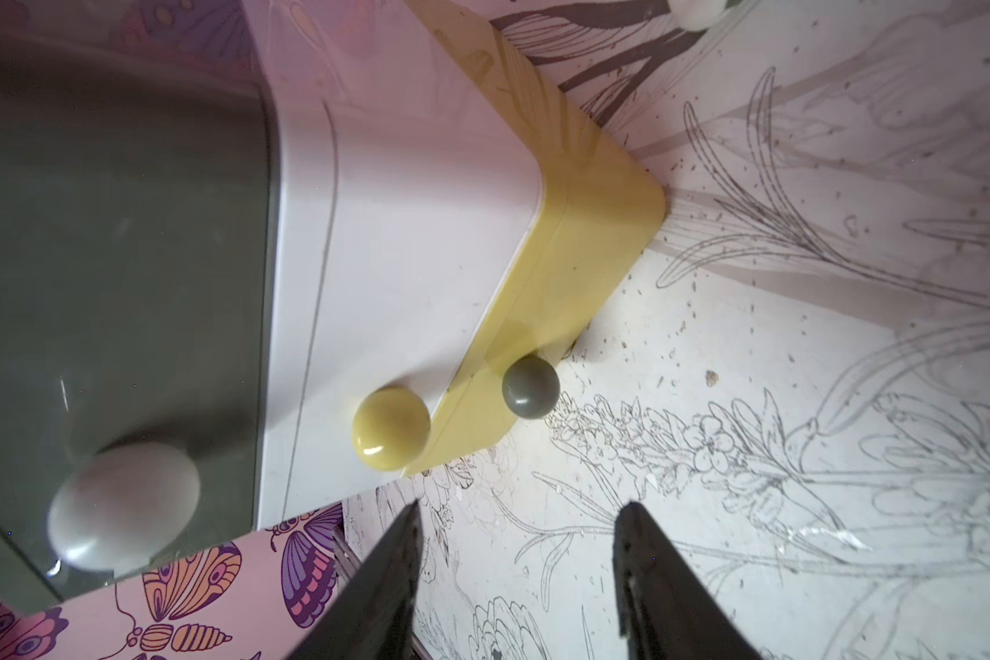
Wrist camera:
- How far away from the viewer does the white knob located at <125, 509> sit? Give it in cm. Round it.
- 10 cm.
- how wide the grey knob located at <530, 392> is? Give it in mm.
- 27 mm.
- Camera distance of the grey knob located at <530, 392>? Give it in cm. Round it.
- 18 cm.
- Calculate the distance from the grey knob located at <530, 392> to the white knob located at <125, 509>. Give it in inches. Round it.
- 5 in.
